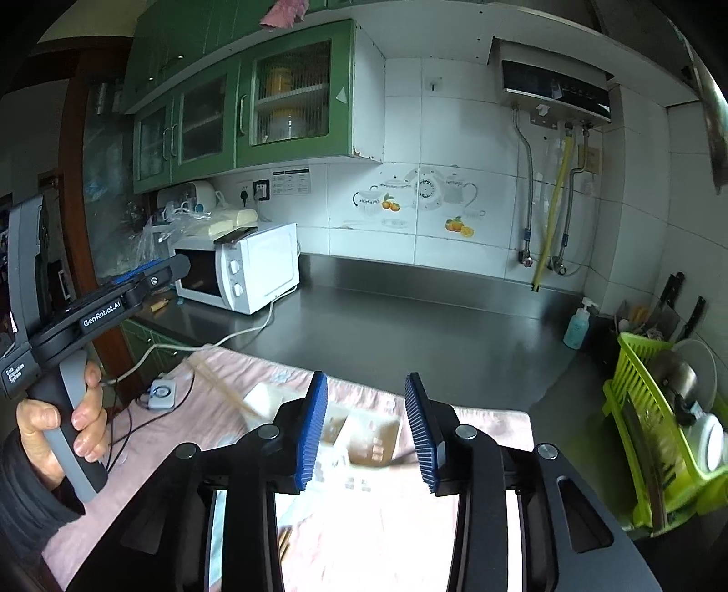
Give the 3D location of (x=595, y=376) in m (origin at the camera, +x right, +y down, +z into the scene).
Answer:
(0.656, 0.187, 0.570)

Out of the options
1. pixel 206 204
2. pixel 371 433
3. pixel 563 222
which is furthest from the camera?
pixel 206 204

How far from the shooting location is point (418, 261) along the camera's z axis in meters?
0.978

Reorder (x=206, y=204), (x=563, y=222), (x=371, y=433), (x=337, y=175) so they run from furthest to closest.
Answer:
(x=206, y=204) > (x=337, y=175) > (x=563, y=222) > (x=371, y=433)

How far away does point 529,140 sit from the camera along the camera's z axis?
2.182 ft

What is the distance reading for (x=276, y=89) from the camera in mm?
602

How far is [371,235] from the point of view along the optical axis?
0.994m

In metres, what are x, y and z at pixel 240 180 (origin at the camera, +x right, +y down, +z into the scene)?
(-0.539, -0.569, 1.051)

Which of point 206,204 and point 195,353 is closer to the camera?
point 195,353

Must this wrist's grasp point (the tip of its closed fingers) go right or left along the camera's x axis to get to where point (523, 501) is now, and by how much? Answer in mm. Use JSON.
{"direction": "right", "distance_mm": 45}

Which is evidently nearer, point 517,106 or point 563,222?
point 517,106

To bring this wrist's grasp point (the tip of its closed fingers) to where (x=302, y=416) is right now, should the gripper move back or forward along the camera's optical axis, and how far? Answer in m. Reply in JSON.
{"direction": "back", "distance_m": 0.041}

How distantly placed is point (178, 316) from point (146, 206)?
747 millimetres

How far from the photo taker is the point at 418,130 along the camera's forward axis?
0.781m

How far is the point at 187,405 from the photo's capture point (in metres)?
0.470

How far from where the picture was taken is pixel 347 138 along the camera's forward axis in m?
0.575

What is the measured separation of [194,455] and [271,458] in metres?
0.024

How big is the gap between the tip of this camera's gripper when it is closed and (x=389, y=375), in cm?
50.9

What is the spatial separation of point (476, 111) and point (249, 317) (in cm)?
100.4

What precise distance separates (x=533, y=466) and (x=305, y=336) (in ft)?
2.403

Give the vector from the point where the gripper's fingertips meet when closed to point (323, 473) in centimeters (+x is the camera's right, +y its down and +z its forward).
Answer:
(-5.0, 16.6, 17.4)

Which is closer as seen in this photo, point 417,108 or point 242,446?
point 242,446

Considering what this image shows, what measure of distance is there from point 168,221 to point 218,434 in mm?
1059

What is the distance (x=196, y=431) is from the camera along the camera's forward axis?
0.417 meters

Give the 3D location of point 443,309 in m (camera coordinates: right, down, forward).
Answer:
(0.277, 0.000, 0.939)

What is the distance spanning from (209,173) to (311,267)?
0.545 meters

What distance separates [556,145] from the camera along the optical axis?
634 mm
